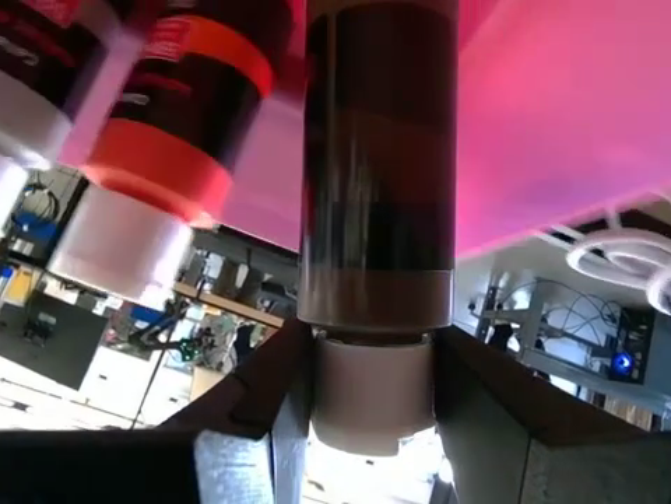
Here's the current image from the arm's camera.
**Question:** What is the distance between the dark brown bottle at pixel column 378, row 168 and the spot at pixel column 562, row 32, measured point to point in centimetres?
**Answer:** ~4.4 cm

**Question:** Tell me the distance between the spot at pixel column 125, row 387 and the spot at pixel column 51, row 413. I need it in centimetres.
**Answer:** approx 59.8 cm

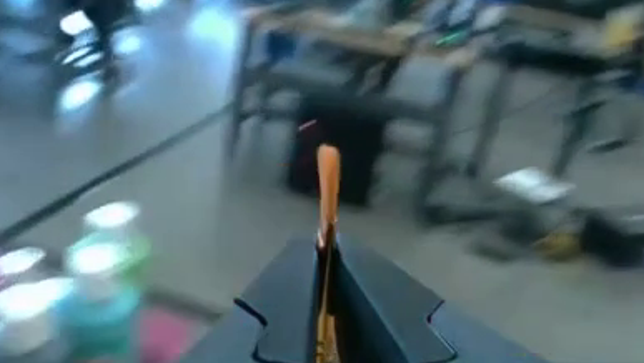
**Question:** What is the distance between the spot at pixel column 428, row 305 and the spot at pixel column 376, row 213, measured point to point in centimetres?
**Answer:** ~282.3 cm

**Question:** Tell me the distance between the spot at pixel column 99, row 230 and the spot at pixel column 280, row 117. I need it in centimetres.
**Answer:** approx 299.2 cm

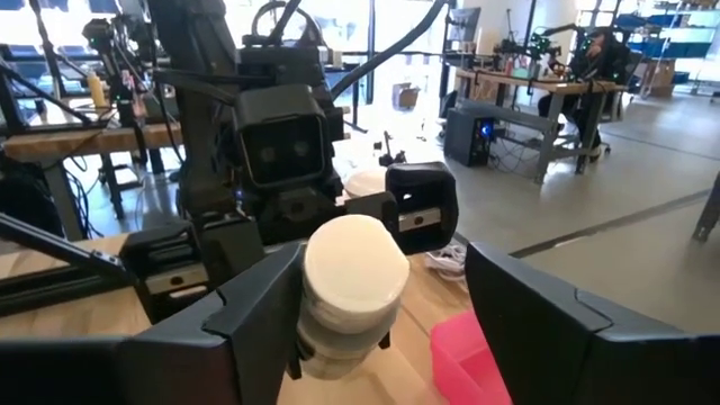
**Question:** What is the distance between the white cap at pixel column 354, row 280 and the spot at pixel column 447, row 308, measured point to point in centimetres?
**Answer:** ~47.5 cm

**Question:** Tell me the distance between the spot at pixel column 659, row 92 and the spot at pixel column 505, row 51. I need it in centimetres.
**Answer:** approx 300.6 cm

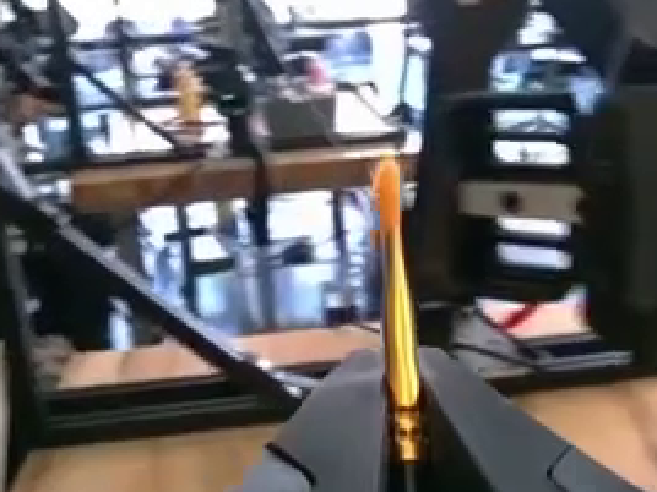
**Question:** What is the distance between the spot at pixel column 432, row 463 and the spot at pixel column 454, row 221, measured point to point in centimetres?
**Answer:** ~13.5 cm

**Question:** Tell me the distance between the spot at pixel column 631, row 1 and the spot at pixel column 160, row 150. I need it in centimetres.
**Answer:** approx 159.4 cm

